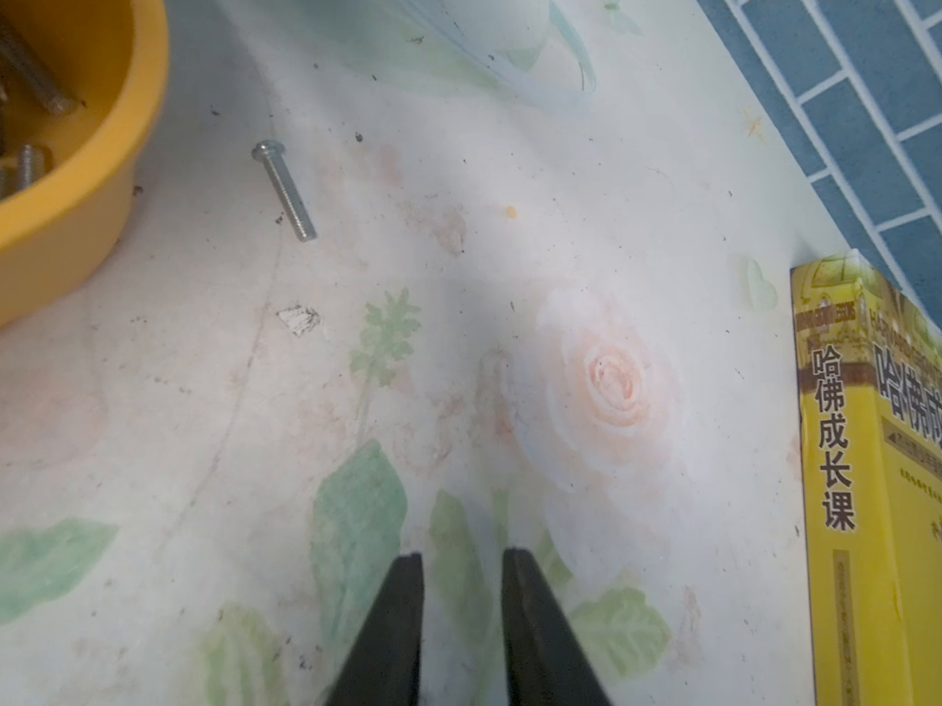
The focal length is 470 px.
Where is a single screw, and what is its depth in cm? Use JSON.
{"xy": [286, 193], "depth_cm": 16.8}
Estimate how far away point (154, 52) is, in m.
0.094
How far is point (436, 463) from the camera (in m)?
0.168
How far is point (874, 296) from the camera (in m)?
0.299
